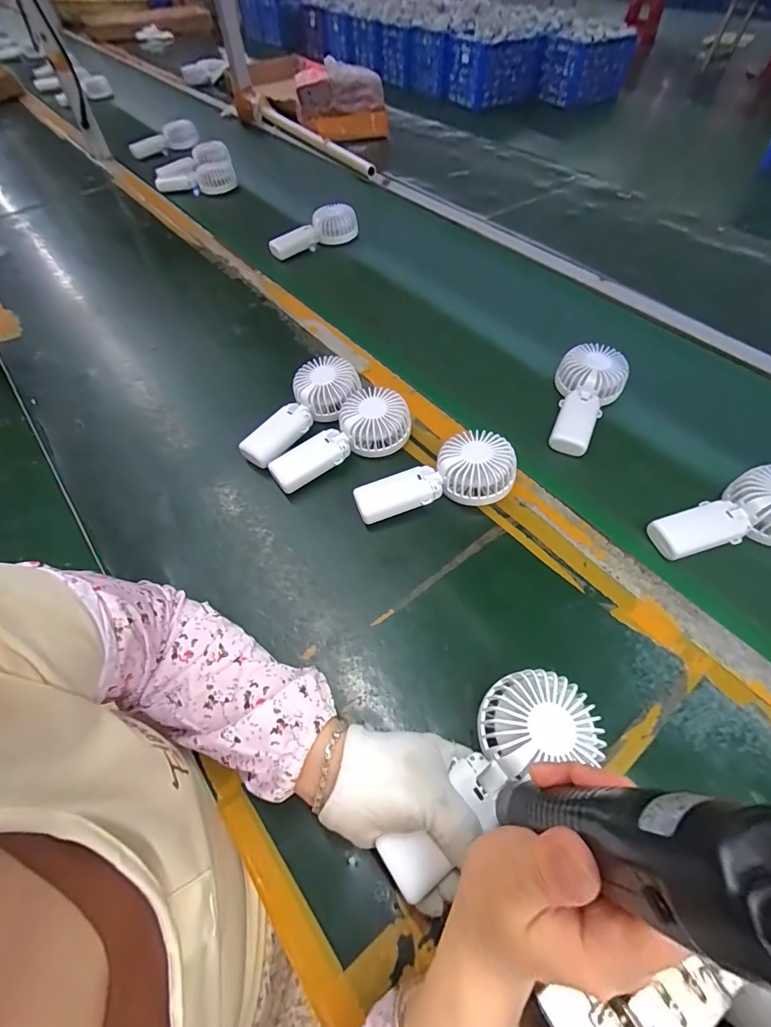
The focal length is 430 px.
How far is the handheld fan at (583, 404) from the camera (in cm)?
56.6
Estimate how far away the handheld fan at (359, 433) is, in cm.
53.2
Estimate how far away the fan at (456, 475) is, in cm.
49.1
